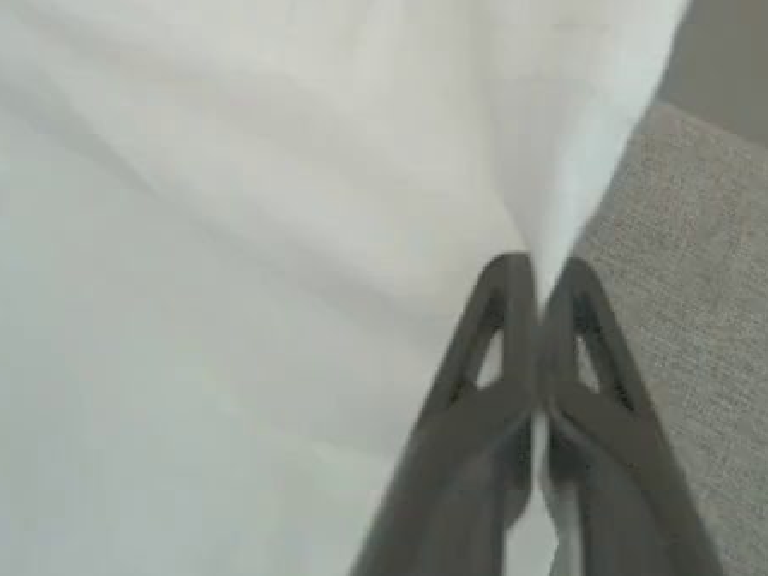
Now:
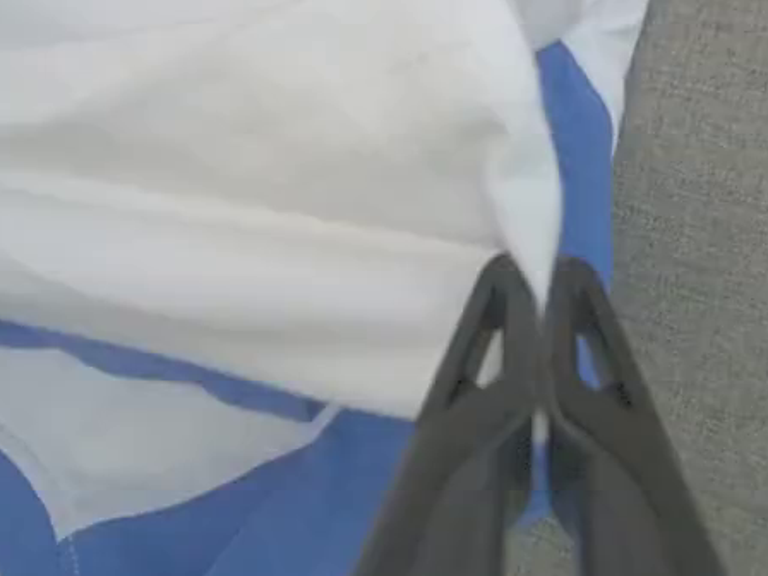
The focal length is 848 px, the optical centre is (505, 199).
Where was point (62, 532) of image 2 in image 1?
out of view
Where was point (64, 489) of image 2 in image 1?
out of view
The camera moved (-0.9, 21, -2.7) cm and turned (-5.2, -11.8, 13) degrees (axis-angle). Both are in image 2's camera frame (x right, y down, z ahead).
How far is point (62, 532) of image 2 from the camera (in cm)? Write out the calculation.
In image 1: out of view, so can't triangulate
Estimated depth ≈ 18.8 cm
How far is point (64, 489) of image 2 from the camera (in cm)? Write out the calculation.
In image 1: out of view, so can't triangulate
Estimated depth ≈ 19.4 cm
